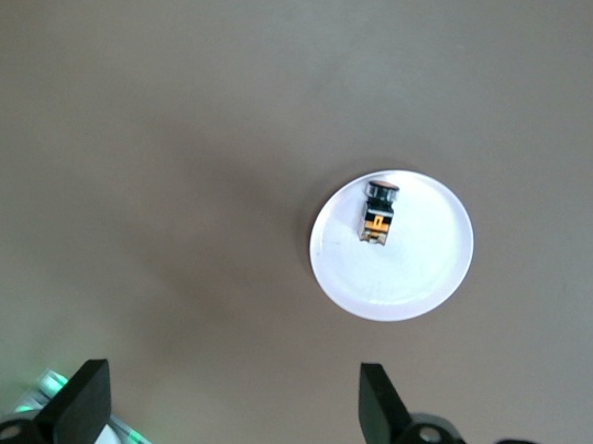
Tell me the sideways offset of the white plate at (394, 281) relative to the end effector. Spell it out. One hundred seventy-one millimetres to the right
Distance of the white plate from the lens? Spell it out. Five hundred twenty-four millimetres
